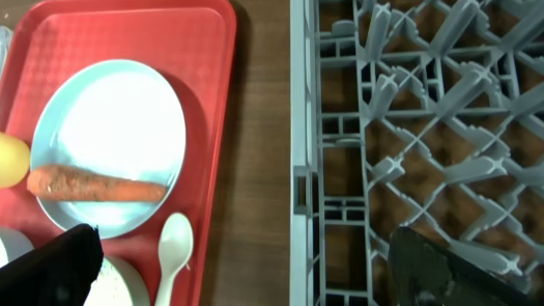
How far is the dishwasher rack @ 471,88 from the end of the gripper fingers? A rough figure will do.
19 cm
Would a 20 cm advance of the TCP along its approach vector fall short of the plate @ 111,128?
Yes
In this picture, the plate @ 111,128 is left of the gripper or right?
Left
how far is the red tray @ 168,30 in front of gripper along the direction its pointing
A rough figure will do.
31 cm
gripper has to go left to reach the red tray?
Yes
